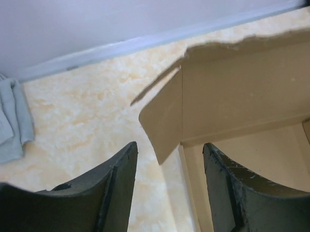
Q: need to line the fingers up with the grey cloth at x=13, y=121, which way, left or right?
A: left
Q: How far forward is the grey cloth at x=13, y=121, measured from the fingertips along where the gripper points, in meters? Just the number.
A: 0.178
